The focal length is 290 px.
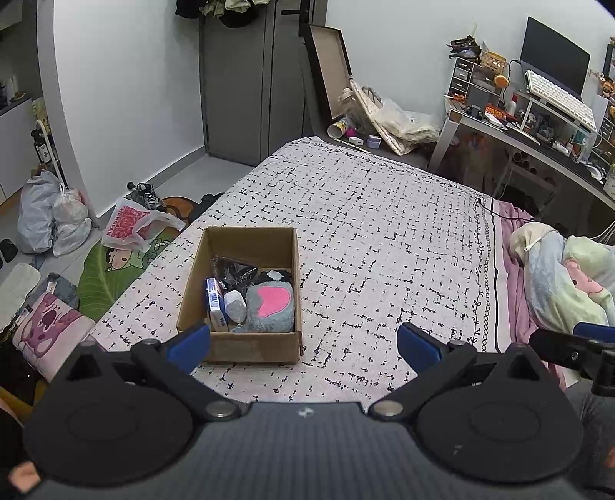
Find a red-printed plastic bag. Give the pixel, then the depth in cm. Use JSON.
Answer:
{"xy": [133, 225], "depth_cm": 109.5}

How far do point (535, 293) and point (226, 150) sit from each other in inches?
70.63

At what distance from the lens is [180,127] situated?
1.478 m

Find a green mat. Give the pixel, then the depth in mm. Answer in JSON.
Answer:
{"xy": [112, 277], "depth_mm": 1003}

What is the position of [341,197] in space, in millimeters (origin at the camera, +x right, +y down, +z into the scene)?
(91, -145, 687)

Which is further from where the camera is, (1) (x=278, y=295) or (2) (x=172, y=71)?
(2) (x=172, y=71)

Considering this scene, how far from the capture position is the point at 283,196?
0.677 m

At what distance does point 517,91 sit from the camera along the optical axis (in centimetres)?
78.1

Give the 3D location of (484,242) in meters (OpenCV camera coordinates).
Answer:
(0.440, -0.035, 0.600)

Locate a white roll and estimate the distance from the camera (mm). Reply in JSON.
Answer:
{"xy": [235, 306], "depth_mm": 410}

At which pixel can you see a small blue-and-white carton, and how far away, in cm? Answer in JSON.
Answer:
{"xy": [215, 304], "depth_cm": 38.8}

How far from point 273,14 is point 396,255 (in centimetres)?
134.7

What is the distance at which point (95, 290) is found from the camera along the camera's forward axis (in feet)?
3.082

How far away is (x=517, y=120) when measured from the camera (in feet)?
2.631

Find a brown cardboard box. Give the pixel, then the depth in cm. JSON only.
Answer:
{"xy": [254, 348], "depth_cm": 34.3}

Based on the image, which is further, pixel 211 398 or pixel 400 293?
pixel 400 293

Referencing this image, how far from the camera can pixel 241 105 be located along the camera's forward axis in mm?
1482

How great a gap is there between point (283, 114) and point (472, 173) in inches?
39.76

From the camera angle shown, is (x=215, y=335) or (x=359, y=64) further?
(x=359, y=64)

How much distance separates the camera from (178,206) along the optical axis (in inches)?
54.06

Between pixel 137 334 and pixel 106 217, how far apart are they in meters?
1.152

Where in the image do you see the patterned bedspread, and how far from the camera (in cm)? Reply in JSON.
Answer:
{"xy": [384, 239], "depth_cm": 58.4}

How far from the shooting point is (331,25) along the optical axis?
1.008 meters
